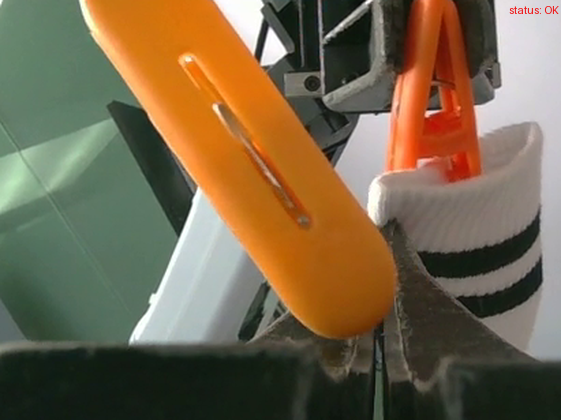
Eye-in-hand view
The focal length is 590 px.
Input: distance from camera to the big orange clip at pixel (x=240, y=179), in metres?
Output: 0.088 m
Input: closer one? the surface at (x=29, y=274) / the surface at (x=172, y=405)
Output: the surface at (x=172, y=405)
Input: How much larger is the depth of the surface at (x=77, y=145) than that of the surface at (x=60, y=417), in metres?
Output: 1.567 m
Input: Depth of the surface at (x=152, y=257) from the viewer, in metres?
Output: 1.572 m
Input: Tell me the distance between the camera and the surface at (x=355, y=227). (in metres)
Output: 0.086 m
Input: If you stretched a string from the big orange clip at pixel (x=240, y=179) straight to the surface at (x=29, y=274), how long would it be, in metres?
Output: 2.020 m
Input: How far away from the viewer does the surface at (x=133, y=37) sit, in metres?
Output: 0.087 m
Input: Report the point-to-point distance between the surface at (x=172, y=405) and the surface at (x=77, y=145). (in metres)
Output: 1.655 m
